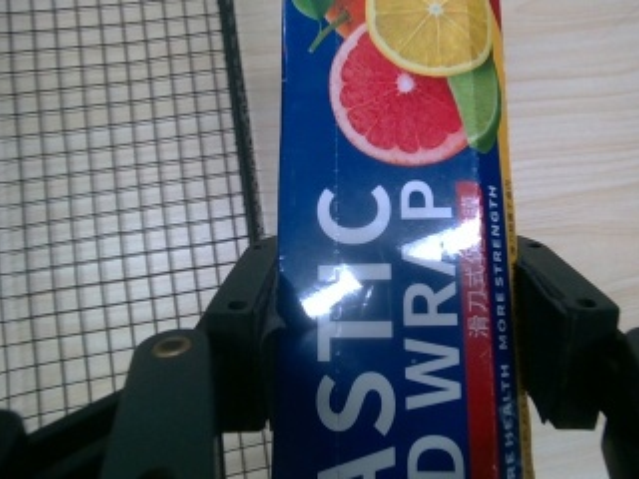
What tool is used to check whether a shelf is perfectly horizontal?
A spirit level
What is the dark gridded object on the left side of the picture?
A black wire mesh
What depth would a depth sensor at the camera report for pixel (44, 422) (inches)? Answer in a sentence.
From the viewpoint of this photo, pixel (44, 422) is 9.6 inches away.
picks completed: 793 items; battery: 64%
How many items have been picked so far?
So far, 793 items have been picked.
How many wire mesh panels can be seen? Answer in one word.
One
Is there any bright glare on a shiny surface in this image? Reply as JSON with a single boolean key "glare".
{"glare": true}
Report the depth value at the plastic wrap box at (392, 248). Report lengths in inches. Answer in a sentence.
The camera is separated from the plastic wrap box at (392, 248) by 3.2 inches.
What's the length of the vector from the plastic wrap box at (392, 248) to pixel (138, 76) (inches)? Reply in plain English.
Straight-line distance, the plastic wrap box at (392, 248) to pixel (138, 76): 9.6 inches.
